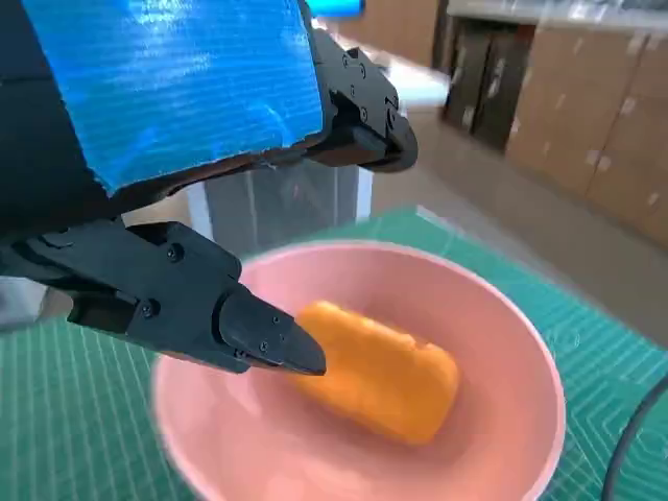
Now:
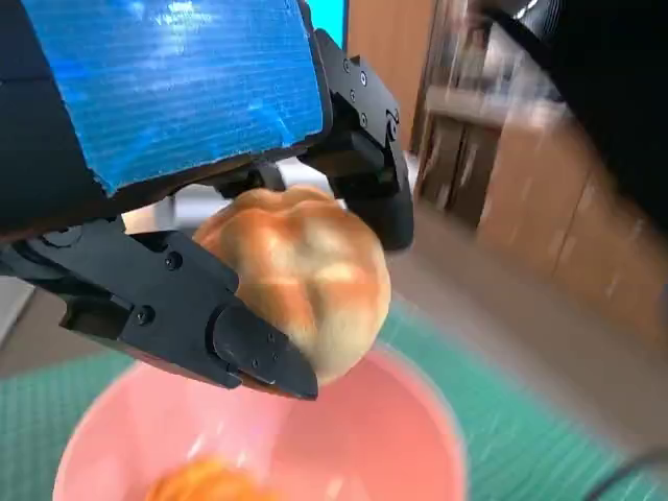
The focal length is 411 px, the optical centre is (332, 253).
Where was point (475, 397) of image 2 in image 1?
[535, 306]
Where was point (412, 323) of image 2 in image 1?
[462, 238]
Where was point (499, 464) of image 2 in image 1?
[568, 368]
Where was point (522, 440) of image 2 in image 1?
[588, 345]
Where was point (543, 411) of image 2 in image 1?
[607, 317]
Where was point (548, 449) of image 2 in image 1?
[616, 352]
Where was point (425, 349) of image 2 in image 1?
[478, 262]
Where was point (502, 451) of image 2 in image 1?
[569, 355]
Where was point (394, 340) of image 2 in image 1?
[445, 255]
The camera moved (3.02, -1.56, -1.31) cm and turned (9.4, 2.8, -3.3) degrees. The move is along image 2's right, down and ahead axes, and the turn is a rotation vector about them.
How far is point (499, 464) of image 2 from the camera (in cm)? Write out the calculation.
In image 1: (568, 368)
Lens distortion: small
With the camera's turn undone = (568, 368) rotated by (-9.4, -2.8, 3.3) degrees = (547, 454)
Parallax in x = 547 - 499 = 48 px
Pixels from centre = 547 - 332 = 215 px
Depth = (focal length * move right - pixels from centre * move ahead) / parallax = (411 * 3.02 - 215 * (-1.31)) / 48 = (1241.22 - (-281.65)) / 48 = 1522.87 / 48 = 31.7 cm
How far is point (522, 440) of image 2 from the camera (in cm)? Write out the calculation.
In image 1: (588, 345)
Lens distortion: small
With the camera's turn undone = (588, 345) rotated by (-9.4, -2.8, 3.3) degrees = (566, 430)
Parallax in x = 566 - 522 = 44 px
Pixels from centre = 566 - 332 = 234 px
Depth = (focal length * move right - pixels from centre * move ahead) / parallax = (411 * 3.02 - 234 * (-1.31)) / 44 = (1241.22 - (-306.54)) / 44 = 1547.76 / 44 = 35.2 cm
